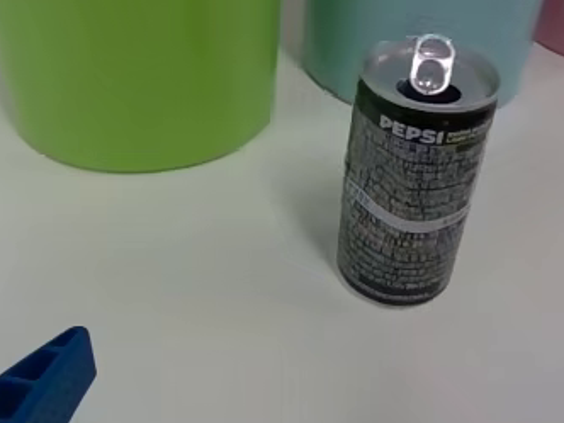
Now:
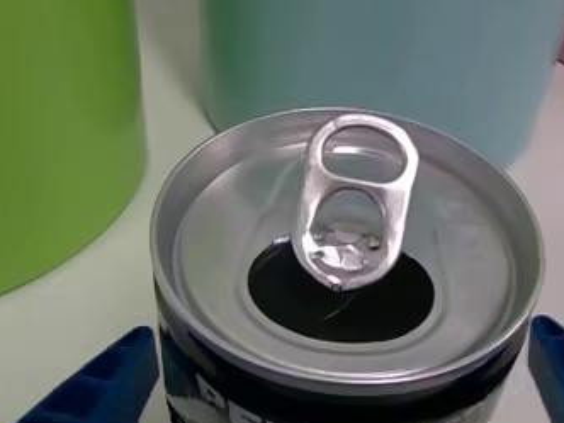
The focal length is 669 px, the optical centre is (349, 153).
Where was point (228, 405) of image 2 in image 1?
[393, 123]
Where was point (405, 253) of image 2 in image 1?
[450, 84]
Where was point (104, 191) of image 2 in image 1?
[262, 107]
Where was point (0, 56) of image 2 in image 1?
[235, 23]
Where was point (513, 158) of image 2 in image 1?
[502, 101]
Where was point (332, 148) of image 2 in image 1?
[421, 49]
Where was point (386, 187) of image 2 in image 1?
[443, 61]
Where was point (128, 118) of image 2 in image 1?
[275, 65]
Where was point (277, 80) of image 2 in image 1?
[359, 46]
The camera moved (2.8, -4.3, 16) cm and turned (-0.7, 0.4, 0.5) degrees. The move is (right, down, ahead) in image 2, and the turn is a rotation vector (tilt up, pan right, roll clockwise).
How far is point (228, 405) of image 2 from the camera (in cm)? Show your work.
Match in image 1: (393, 123)
Lens distortion: small
Without the rotation = (393, 123) rotated by (0.7, -0.4, -0.5) degrees = (388, 114)
Shift in y = 114 - 405 = -291 px
Pixels from centre = 114 - 153 = -39 px
Depth = (focal length * move down - pixels from centre * move ahead) / shift = (669 * (-4.3) - (-39) * 16) / (-291) = (-2876.7 - (-624)) / (-291) = -2252.7 / (-291) = 7.7 cm
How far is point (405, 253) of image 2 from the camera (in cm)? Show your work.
Match in image 1: (450, 84)
Lens distortion: small
Without the rotation = (450, 84) rotated by (0.7, -0.4, -0.5) degrees = (445, 75)
Shift in y = 75 - 253 = -178 px
Pixels from centre = 75 - 153 = -78 px
Depth = (focal length * move down - pixels from centre * move ahead) / shift = (669 * (-4.3) - (-78) * 16) / (-178) = (-2876.7 - (-1248)) / (-178) = -1628.7 / (-178) = 9.2 cm
